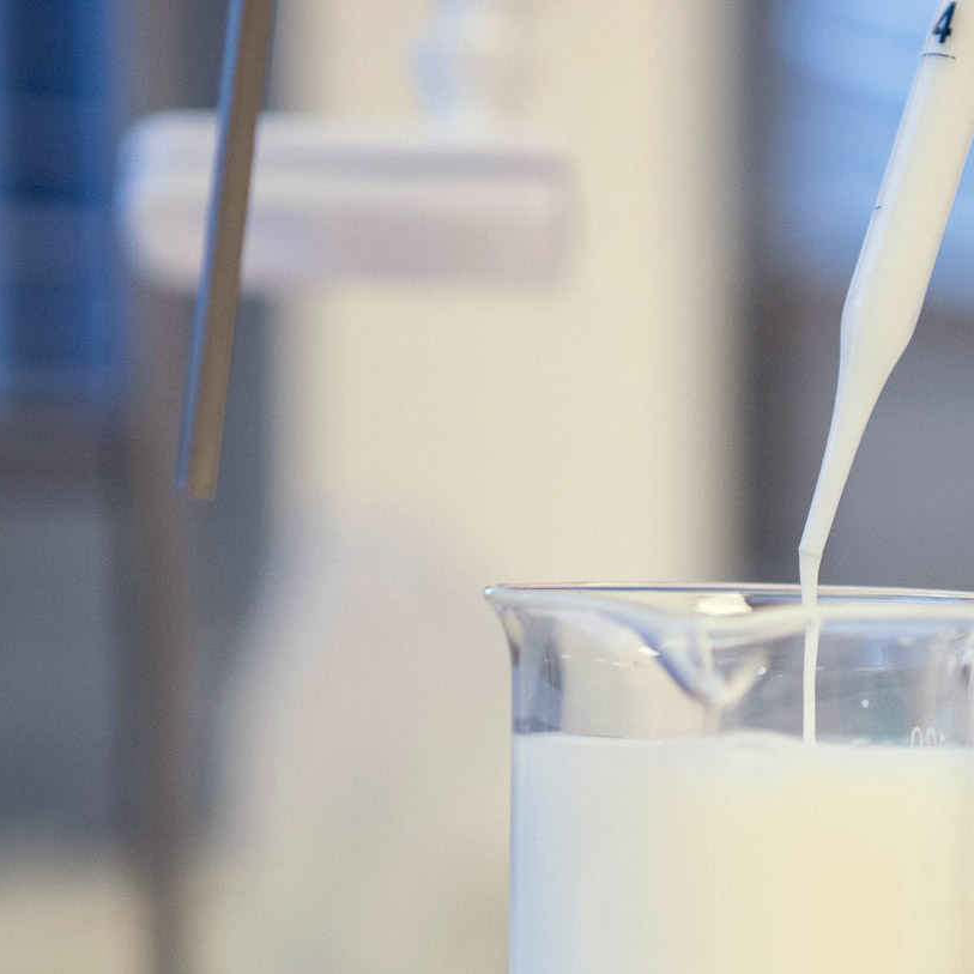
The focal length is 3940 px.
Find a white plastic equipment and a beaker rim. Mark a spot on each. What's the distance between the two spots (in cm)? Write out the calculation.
White plastic equipment: at (352, 204), depth ~ 71.6 cm
Beaker rim: at (758, 605), depth ~ 51.4 cm
Difference across the image ~ 11.6 cm
Depth difference = 71.6 - 51.4 = 20.2 cm
Total distance = sqrt(difference across the image**2 + depth difference**2) = sqrt(11.6**2 + 20.2**2) = 23.3 cm
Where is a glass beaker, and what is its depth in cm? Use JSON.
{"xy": [748, 954], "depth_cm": 51.2}
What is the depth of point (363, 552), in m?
1.14
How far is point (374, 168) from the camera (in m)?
0.71
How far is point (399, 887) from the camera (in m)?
1.11
